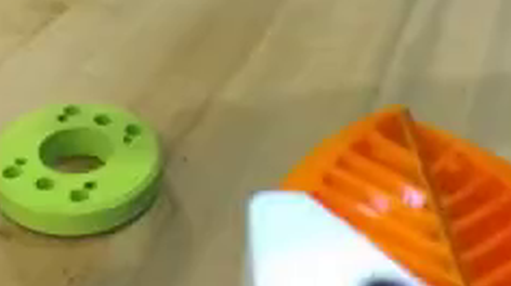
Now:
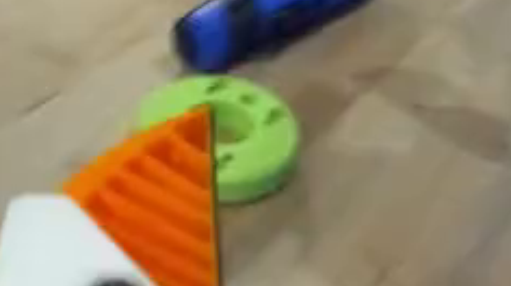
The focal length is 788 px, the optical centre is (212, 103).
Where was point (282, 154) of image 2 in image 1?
[145, 172]
